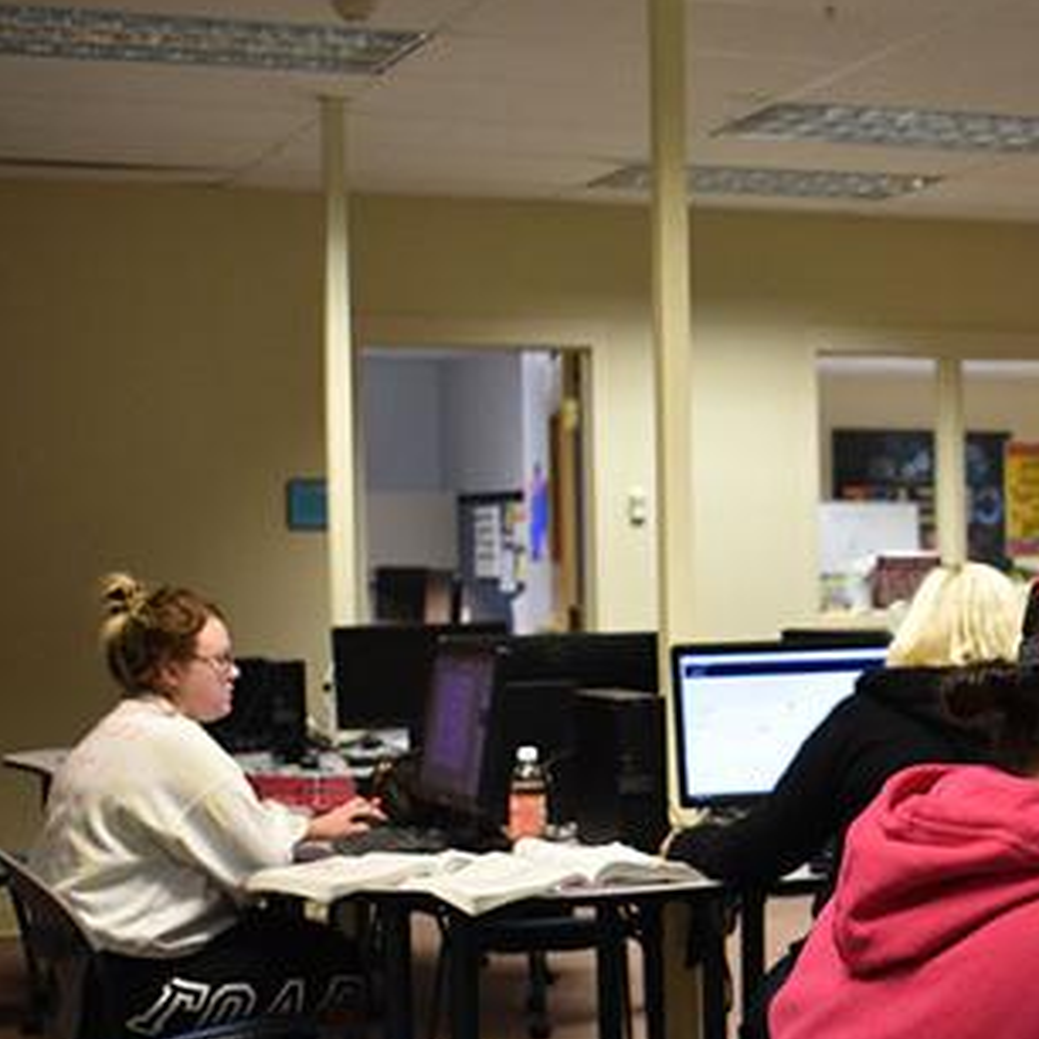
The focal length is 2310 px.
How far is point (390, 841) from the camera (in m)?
5.01
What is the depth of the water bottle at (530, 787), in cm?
529.3
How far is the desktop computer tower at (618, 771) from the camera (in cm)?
532.6
